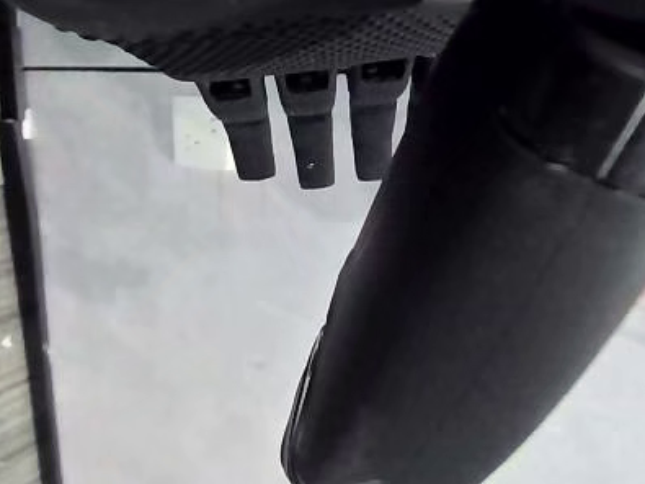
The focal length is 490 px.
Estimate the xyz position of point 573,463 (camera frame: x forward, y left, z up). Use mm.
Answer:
(469, -239, -210)

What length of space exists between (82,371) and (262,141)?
0.93 meters

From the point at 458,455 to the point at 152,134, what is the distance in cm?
72.8

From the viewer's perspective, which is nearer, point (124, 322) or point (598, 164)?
point (598, 164)

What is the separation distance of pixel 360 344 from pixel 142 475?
98.4 cm

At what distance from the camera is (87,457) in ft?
3.28

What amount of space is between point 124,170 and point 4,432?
518 millimetres

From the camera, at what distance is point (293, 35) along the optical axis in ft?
0.24

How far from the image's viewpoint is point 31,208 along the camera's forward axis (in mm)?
834

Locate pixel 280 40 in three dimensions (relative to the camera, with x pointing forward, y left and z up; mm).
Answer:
(74, 6, 31)

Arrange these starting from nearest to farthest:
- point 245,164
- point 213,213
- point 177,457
point 245,164 → point 213,213 → point 177,457

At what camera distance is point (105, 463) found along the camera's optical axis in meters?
0.97

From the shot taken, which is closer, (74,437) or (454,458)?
(454,458)

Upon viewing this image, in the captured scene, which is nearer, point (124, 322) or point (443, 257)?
point (443, 257)

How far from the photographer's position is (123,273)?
82.4 cm

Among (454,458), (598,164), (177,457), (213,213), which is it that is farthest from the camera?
(177,457)

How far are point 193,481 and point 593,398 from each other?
638 mm

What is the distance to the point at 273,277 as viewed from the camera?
0.64 meters

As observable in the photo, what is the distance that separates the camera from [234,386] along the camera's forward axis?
726mm

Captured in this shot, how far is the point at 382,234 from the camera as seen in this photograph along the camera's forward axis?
0.183ft

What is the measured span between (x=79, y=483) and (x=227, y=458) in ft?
1.52

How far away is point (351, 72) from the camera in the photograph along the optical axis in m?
0.12

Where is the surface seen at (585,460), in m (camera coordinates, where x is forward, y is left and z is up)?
(0.462, -0.247, -0.204)
